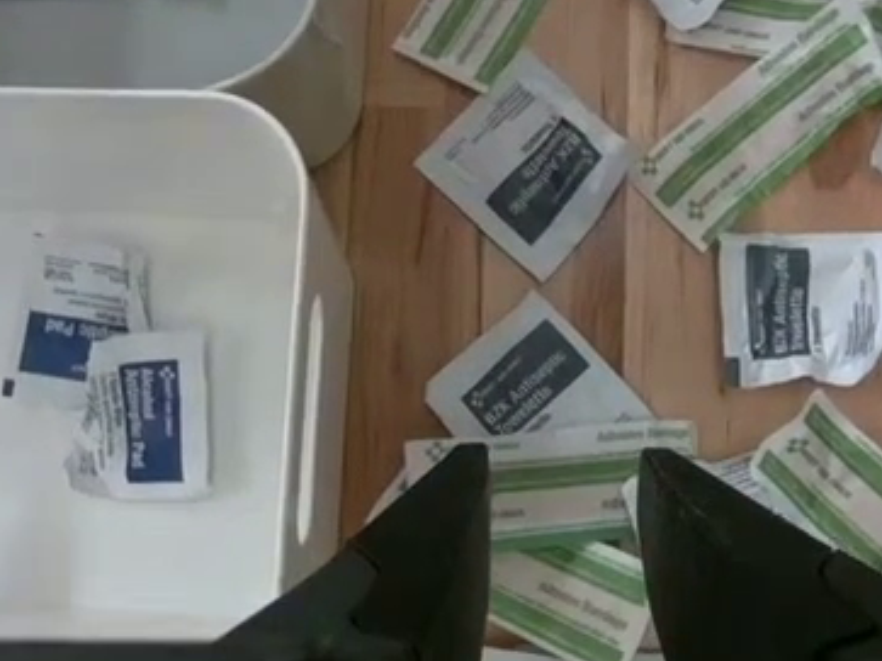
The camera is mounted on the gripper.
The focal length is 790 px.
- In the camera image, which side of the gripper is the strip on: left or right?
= right
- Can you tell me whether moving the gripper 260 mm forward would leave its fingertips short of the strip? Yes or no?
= No
